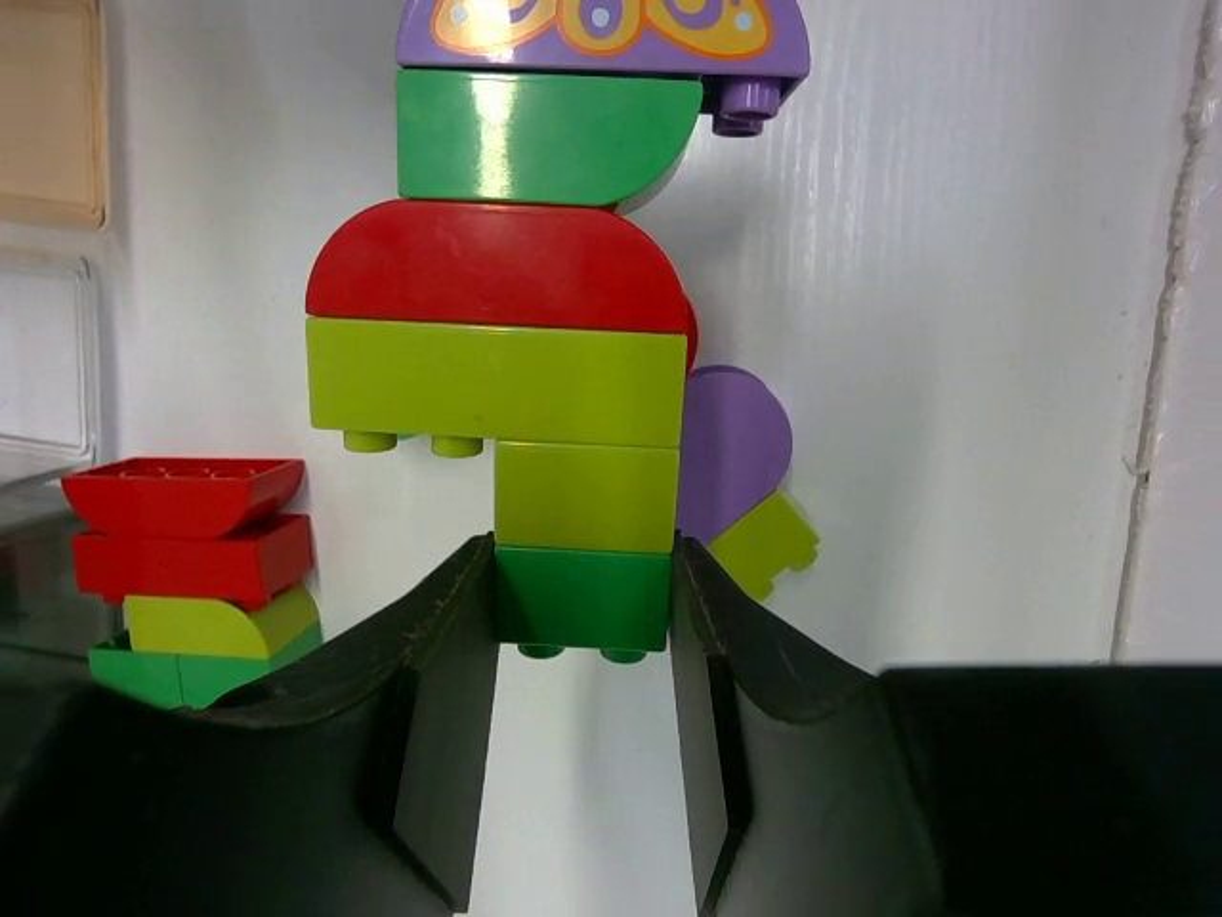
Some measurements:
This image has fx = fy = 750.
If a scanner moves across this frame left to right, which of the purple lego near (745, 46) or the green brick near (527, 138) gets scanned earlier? the green brick
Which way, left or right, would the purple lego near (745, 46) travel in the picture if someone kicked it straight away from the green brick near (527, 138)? right
